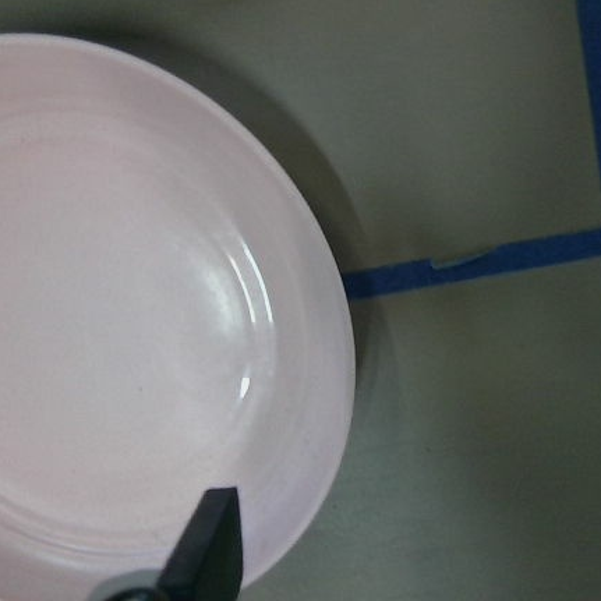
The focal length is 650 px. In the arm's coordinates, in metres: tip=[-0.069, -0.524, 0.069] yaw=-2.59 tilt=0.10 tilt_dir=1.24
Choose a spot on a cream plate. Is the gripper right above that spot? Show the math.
Cream plate: at (142, 329)
Where the gripper would land: (431, 394)
Error right in the picture ≈ -0.102 m
Error up in the picture ≈ 0.025 m
Picture right, in the arm's axes = (cos(yaw), sin(yaw)) = (cos(-2.59), sin(-2.59)) = (-0.852, -0.524)
Picture up, in the arm's axes = (-sin(yaw), cos(yaw)) = (0.524, -0.852)
Move = error right × picture right + error up × picture up = -0.102 × (-0.852, -0.524) + 0.025 × (0.524, -0.852) = (0.100, 0.032) m
Target = tip + move = (-0.069, -0.524) + (0.100, 0.032) = (0.031, -0.492) m
Distance to move = √(0.100² + 0.032²) = 0.105 m
Lined up (within 0.02 m)? 0.105 ≥ 0.02, so no
